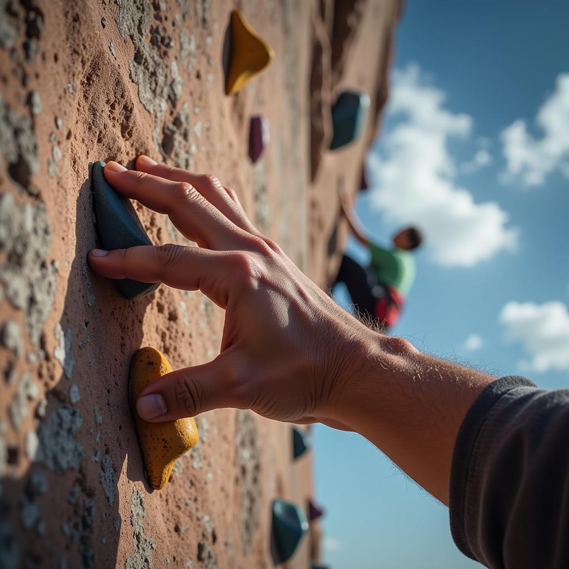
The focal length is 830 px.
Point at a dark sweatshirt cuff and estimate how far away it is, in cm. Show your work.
Position in the image: (468, 450)
Edges: (452, 538), (497, 380)
Apparent size = √((497 − 452)² + (538 − 380)²) = 164 px
Actual size ≈ 9.5 cm
Depth = focal length × actual size ÷ apparent size = 830 × 9.5 ÷ 164 = 48.1 cm
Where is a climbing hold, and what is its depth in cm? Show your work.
Position in the image: (158, 433)
Edges: (144, 348), (164, 485)
Apparent size = √((164 − 144)² + (485 − 348)²) = 138 px
Actual size ≈ 9.5 cm
Depth = focal length × actual size ÷ apparent size = 830 × 9.5 ÷ 138 = 57.1 cm
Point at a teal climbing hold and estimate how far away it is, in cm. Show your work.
Position in the image: (118, 227)
Edges: (95, 162), (142, 294)
Apparent size = √((142 − 95)² + (294 − 162)²) = 140 px
Actual size ≈ 9.2 cm
Depth = focal length × actual size ÷ apparent size = 830 × 9.2 ÷ 140 = 54.5 cm
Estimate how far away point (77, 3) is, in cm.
52.0
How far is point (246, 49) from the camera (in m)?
0.822
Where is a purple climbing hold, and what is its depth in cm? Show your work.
Position in the image: (258, 136)
Edges: (254, 163), (260, 115)
Apparent size = √((260 − 254)² + (163 − 115)²) = 48 px
Actual size ≈ 5.6 cm
Depth = focal length × actual size ÷ apparent size = 830 × 5.6 ÷ 48 = 96.8 cm
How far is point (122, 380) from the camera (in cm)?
56.0
